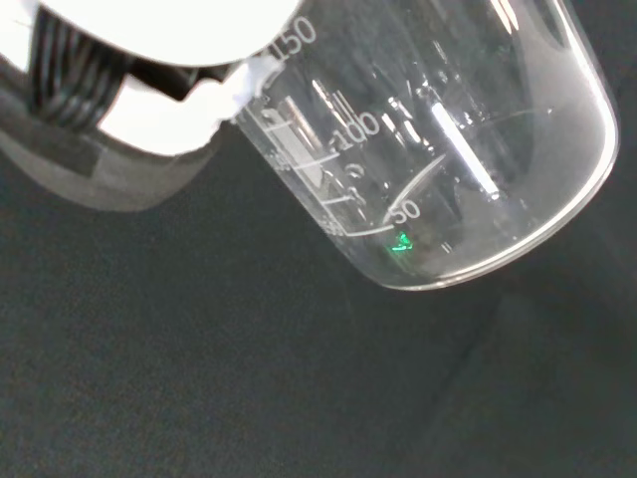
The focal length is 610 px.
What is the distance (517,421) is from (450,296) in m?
0.11

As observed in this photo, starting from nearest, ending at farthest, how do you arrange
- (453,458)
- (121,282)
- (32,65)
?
(32,65), (121,282), (453,458)

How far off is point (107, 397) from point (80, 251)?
0.06 meters

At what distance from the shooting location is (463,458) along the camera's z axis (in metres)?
0.36

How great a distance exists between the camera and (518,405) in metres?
0.38

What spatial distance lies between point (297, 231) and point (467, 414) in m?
0.16

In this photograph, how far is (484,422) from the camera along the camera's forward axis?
0.36 m

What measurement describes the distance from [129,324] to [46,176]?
11.1 centimetres

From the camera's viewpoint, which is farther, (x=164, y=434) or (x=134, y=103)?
(x=164, y=434)

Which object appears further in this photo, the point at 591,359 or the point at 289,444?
the point at 591,359

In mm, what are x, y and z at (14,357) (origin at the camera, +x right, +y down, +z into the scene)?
(-117, 45, 233)

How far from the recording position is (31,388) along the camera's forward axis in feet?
0.78

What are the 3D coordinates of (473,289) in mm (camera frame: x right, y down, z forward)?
(85, 28, 342)

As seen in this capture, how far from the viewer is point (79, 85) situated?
0.14 metres

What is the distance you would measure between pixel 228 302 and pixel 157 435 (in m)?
0.07

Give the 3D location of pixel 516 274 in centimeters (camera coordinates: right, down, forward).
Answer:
(11.4, 2.0, 35.8)

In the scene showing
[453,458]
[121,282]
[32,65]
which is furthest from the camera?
[453,458]

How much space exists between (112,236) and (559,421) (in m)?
0.31

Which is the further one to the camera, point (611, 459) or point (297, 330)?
point (611, 459)

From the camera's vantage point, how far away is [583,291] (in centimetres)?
39.4

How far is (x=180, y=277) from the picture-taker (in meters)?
0.26

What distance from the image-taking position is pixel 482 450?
36.8 centimetres

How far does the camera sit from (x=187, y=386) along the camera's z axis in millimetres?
269
